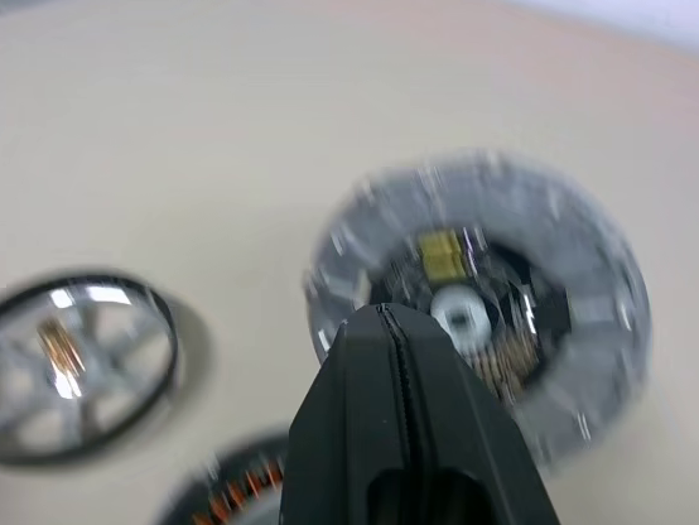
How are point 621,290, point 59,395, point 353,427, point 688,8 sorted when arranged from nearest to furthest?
point 353,427 → point 621,290 → point 59,395 → point 688,8

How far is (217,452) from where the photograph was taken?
0.177 m

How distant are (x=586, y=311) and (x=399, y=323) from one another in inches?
2.67

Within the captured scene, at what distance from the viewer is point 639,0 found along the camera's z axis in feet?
1.676

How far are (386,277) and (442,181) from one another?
3.2cm

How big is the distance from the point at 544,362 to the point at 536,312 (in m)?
0.014

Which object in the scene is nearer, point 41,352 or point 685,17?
point 41,352

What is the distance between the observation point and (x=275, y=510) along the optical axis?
0.474ft

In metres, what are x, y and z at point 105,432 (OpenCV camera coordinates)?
(-0.082, 0.057, 0.162)

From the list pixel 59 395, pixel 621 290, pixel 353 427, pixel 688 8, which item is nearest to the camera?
pixel 353 427

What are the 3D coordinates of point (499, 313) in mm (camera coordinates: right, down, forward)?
(41, 14, 140)

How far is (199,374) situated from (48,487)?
6.4 centimetres

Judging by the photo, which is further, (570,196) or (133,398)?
(133,398)

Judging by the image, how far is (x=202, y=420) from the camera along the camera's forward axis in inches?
7.28

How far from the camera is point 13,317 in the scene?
0.203 meters

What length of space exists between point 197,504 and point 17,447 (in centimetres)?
8.1

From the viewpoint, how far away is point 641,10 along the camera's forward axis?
51.3 centimetres

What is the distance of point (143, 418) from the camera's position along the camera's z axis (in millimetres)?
171

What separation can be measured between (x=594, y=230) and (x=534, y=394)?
0.155ft

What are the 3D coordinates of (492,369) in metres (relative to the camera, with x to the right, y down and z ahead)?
(0.041, 0.030, 0.143)

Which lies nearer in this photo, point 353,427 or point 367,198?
point 353,427

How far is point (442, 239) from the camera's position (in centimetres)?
13.9

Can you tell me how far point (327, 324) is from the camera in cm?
15.4
